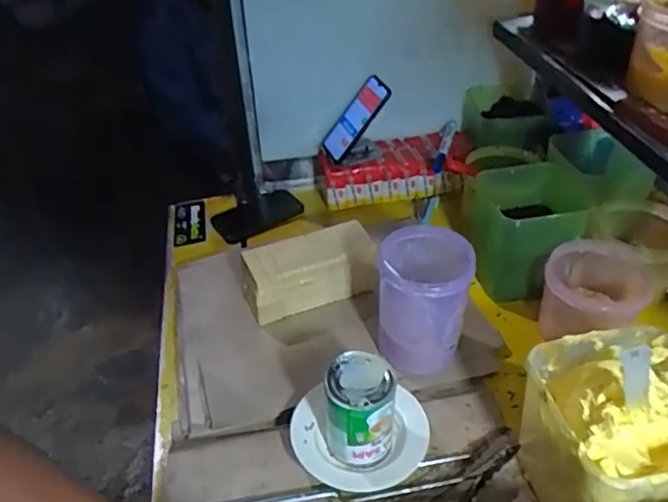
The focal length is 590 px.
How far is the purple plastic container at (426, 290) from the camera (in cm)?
72.7
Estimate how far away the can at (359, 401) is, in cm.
62.0
